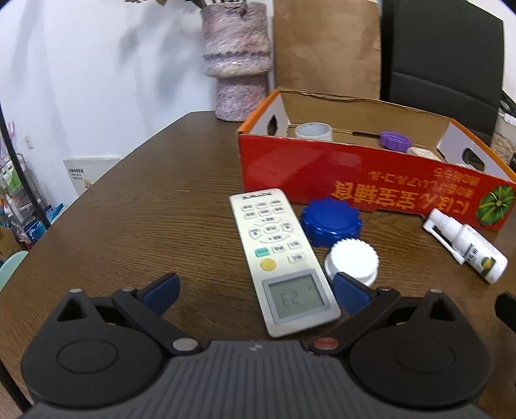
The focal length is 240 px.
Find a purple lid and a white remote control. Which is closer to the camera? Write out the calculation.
Purple lid: at (395, 140), depth ≈ 31.7 cm
White remote control: at (281, 254), depth ≈ 16.8 cm
Compare the depths: 16.8 < 31.7
Answer: white remote control
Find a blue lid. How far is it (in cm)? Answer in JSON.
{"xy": [331, 220], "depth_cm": 19.2}
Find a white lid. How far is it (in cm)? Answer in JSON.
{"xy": [352, 262], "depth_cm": 16.0}
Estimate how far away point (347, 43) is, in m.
0.332
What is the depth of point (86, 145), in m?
0.756
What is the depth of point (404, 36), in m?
0.259
